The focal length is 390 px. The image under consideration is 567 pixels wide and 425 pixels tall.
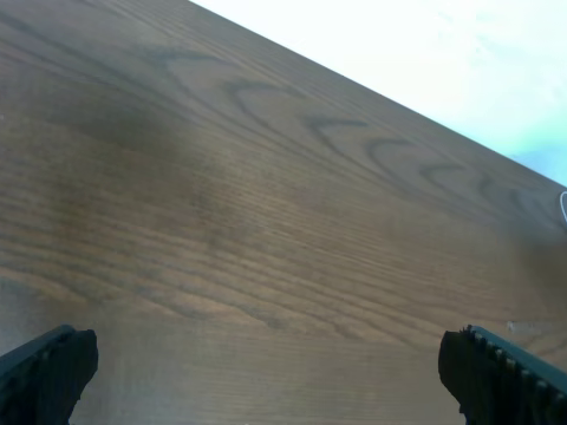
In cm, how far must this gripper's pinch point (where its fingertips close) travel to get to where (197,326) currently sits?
25.5

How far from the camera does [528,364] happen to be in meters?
0.075

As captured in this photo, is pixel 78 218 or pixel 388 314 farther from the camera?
pixel 388 314

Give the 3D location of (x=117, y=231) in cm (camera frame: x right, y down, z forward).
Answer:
(-14.1, 1.6, 32.0)

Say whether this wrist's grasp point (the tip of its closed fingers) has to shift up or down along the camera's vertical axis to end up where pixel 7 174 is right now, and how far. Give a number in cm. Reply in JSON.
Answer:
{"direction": "up", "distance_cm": 6.4}

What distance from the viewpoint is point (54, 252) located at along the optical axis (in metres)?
0.291

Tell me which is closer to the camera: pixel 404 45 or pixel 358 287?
pixel 358 287

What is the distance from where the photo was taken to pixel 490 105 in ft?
1.912

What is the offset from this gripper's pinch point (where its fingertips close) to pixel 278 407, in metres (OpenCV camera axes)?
(-0.001, 0.143, 0.251)

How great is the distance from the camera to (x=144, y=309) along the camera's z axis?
0.313 meters

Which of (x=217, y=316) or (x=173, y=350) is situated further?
(x=217, y=316)

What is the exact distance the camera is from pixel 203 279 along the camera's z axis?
1.136ft

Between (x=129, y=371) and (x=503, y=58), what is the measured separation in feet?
1.822

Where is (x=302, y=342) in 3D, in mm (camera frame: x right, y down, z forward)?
(19, 129, 379)

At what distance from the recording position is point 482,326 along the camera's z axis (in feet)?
1.726

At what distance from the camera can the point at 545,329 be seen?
0.600 m

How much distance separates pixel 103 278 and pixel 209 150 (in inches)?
6.35

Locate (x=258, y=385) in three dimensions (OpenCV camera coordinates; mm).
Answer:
(-23, 155, 342)

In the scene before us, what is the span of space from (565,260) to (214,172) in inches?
26.37

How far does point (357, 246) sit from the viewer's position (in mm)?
454

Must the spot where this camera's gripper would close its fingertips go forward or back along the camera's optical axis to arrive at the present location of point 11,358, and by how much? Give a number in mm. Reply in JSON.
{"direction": "back", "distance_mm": 24}

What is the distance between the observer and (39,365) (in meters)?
0.078

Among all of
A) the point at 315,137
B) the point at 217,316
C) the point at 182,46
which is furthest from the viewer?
the point at 315,137

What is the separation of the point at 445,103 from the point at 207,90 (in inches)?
14.59

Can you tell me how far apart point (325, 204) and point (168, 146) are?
187 millimetres

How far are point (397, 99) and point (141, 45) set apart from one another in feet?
1.216

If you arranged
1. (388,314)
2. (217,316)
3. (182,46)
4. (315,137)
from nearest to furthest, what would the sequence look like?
(217,316) < (182,46) < (388,314) < (315,137)
